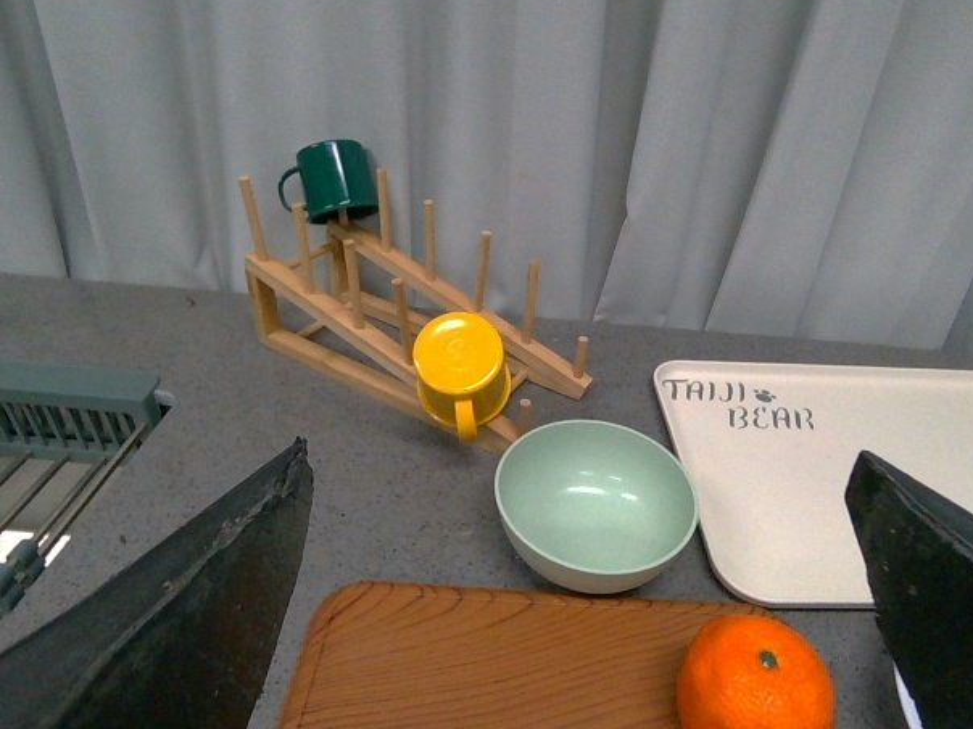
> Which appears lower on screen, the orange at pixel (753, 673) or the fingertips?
the orange at pixel (753, 673)
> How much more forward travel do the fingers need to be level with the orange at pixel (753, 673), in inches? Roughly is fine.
4 inches
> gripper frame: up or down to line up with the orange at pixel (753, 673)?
down
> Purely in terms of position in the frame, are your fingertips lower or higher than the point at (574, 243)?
lower
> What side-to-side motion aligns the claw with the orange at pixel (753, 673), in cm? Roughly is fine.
right 10 centimetres
